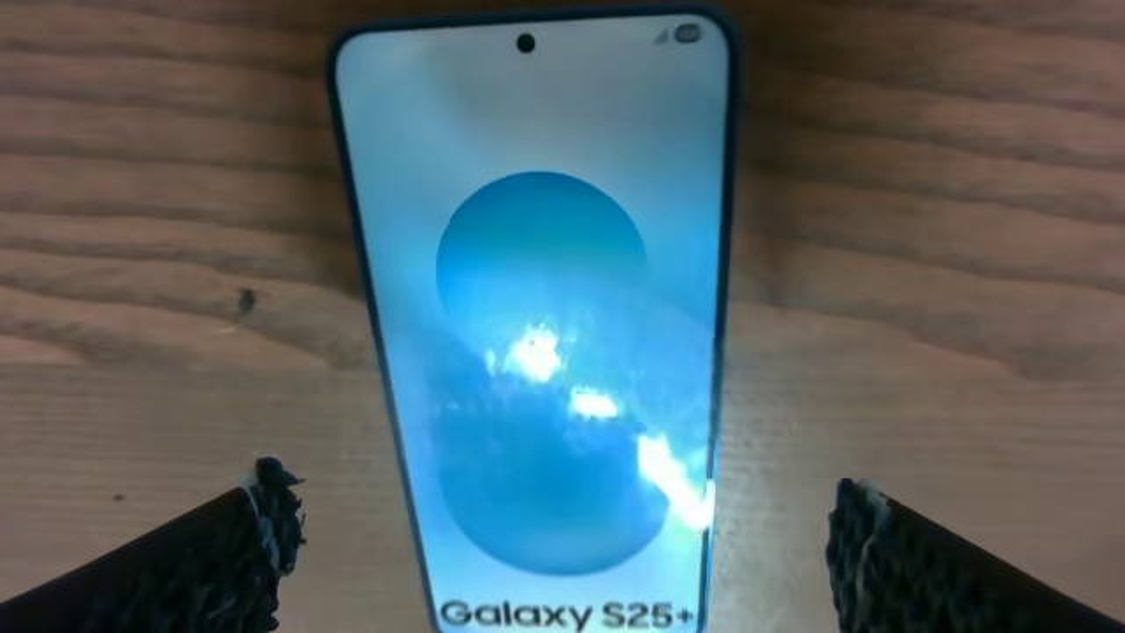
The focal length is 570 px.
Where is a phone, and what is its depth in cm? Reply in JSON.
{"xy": [537, 123], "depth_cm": 10.3}
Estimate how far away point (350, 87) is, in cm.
10.3
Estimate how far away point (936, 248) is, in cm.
12.0
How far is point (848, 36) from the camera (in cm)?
10.6
